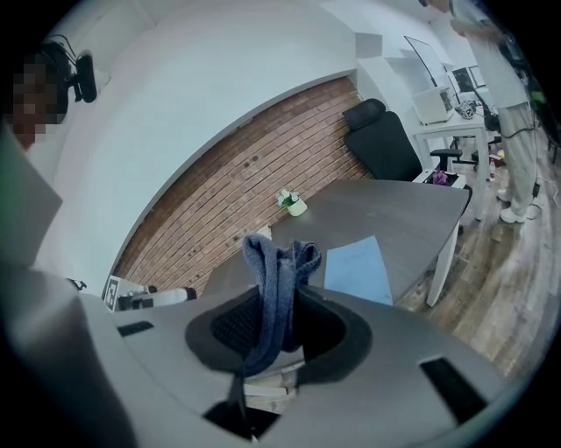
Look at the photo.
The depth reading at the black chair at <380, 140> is 690 mm.
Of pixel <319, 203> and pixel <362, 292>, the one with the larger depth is pixel <319, 203>.
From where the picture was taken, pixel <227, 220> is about 901 mm away.
